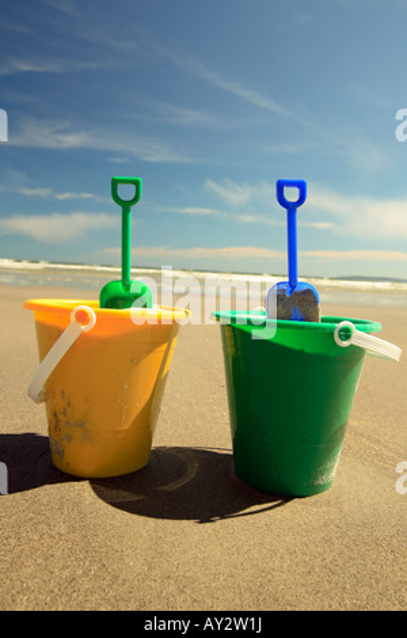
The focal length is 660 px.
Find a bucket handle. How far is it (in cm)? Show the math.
Location: (60, 349)
Endpoints: (30, 397), (88, 307)
Size in pixels = sqrt((88 - 30)^2 + (397 - 307)^2) = 107 px
Physical size ≈ 11.2 cm
Depth = focal length * physical size / size in pixels = 660 * 11.2 / 107 = 69.1 cm
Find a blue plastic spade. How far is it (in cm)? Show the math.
Location: (292, 289)
Endpoints: (289, 179), (295, 321)
Size in pixels = sqrt((295 - 289)^2 + (321 - 179)^2) = 142 px
Physical size ≈ 15.5 cm
Depth = focal length * physical size / size in pixels = 660 * 15.5 / 142 = 72.0 cm
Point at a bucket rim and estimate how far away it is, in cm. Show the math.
Location: (292, 325)
Endpoints: (212, 315), (380, 326)
Size in pixels = sqrt((380 - 212)^2 + (326 - 315)^2) = 168 px
Physical size ≈ 17.5 cm
Depth = focal length * physical size / size in pixels = 660 * 17.5 / 168 = 68.8 cm
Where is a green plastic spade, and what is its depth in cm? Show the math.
Location: (125, 285)
Endpoints: (125, 307), (126, 178)
Size in pixels = sqrt((126 - 125)^2 + (307 - 178)^2) = 129 px
Physical size ≈ 14.6 cm
Depth = focal length * physical size / size in pixels = 660 * 14.6 / 129 = 74.7 cm
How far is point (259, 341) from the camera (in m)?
0.682
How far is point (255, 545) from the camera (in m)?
0.621
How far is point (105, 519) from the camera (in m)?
0.644
